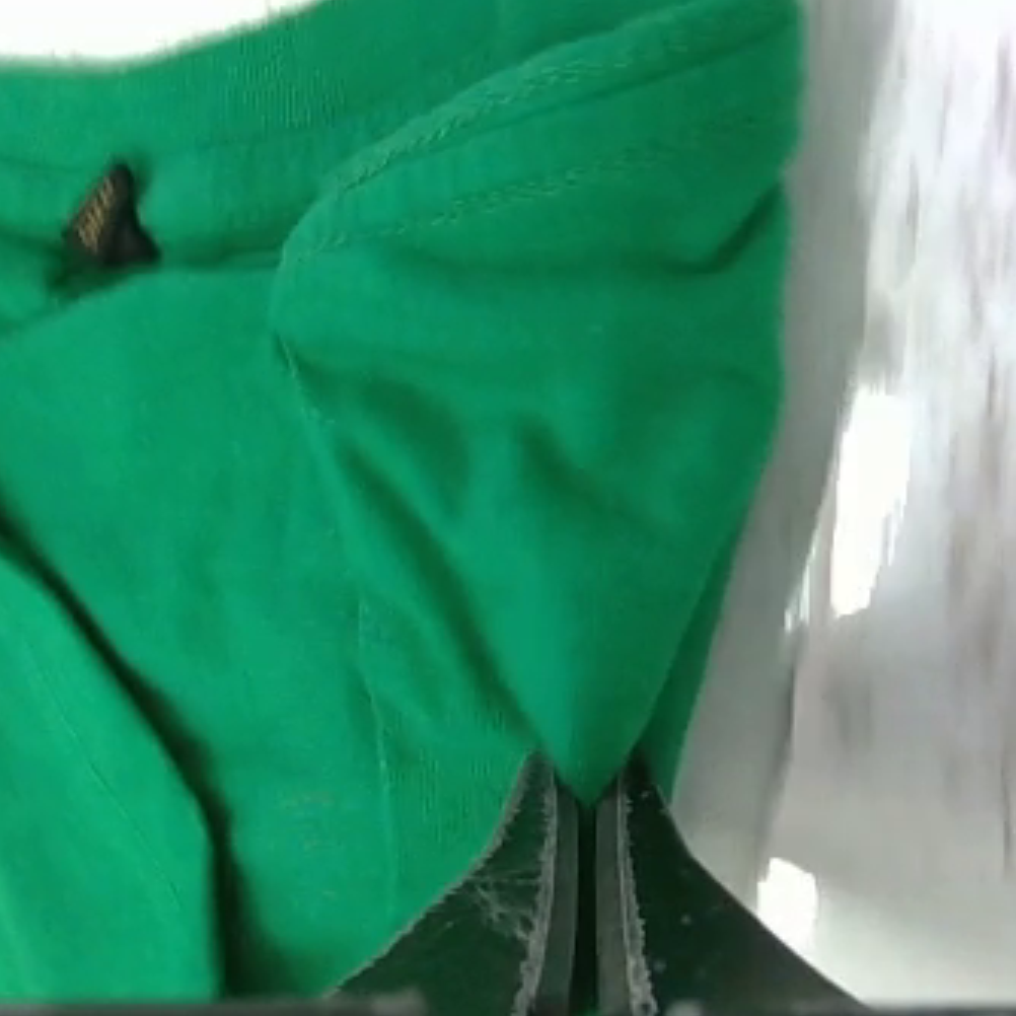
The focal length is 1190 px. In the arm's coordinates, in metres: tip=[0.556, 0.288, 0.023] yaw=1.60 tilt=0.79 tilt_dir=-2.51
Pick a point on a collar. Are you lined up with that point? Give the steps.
Collar: pixel (591, 783)
Where the gripper would land, going straight down: (619, 766)
Offset right in the picture ~ 0.008 m (as if seen from straight overhead; perspective puts the point's pixel left of the landing spot)
Offset up in the picture ~ 0.007 m
Picture right, in the arm's axes = (cos(yaw), sin(yaw)) = (cos(1.60), sin(1.60)) = (-0.029, 1.000)
Picture up, in the arm's axes = (-sin(yaw), cos(yaw)) = (-1.000, -0.029)
Move = offset right * picture right + offset up * picture up = 0.008 * (-0.029, 1.000) + 0.007 * (-1.000, -0.029) = (-0.007, 0.008) m
Target = tip + move = (0.556, 0.288) + (-0.007, 0.008) = (0.549, 0.296) m
Length of the move = sqrt((-0.007)**2 + 0.008**2) = 0.011 m
Lined up (within 0.02 m)? 0.011 < 0.02, so yes
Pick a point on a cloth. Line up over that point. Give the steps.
Cloth: pixel (250, 494)
Where the gripper would land, going straight down: (619, 766)
Offset right in the picture ~ -0.054 m
Offset up in the picture ~ 0.034 m
Picture right, in the arm's axes = (cos(yaw), sin(yaw)) = (cos(1.60), sin(1.60)) = (-0.029, 1.000)
Picture up, in the arm's axes = (-sin(yaw), cos(yaw)) = (-1.000, -0.029)
Move = offset right * picture right + offset up * picture up = -0.054 * (-0.029, 1.000) + 0.034 * (-1.000, -0.029) = (-0.032, -0.055) m
Target = tip + move = (0.556, 0.288) + (-0.032, -0.055) = (0.524, 0.233) m
Length of the move = sqrt((-0.032)**2 + (-0.055)**2) = 0.064 m
Lined up already (within 0.02 m)? 0.064 >= 0.02, so no
